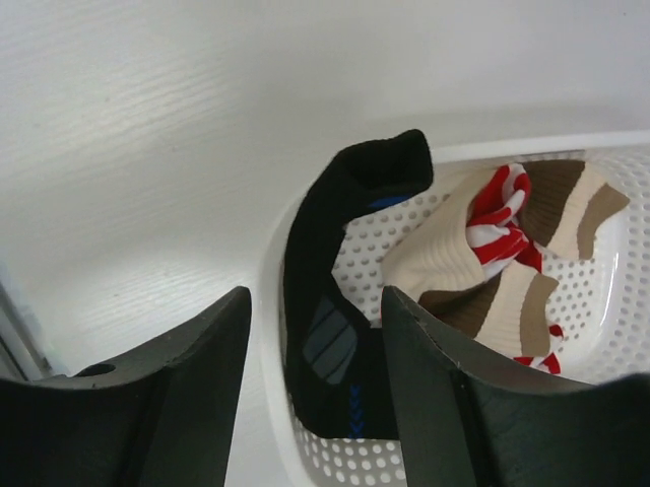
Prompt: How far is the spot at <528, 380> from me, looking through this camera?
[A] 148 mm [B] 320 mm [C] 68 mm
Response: C

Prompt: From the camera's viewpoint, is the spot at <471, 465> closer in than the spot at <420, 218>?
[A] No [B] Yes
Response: B

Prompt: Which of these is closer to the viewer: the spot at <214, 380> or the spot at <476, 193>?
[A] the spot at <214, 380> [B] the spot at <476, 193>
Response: A

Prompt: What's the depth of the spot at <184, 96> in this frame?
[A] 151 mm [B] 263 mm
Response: B

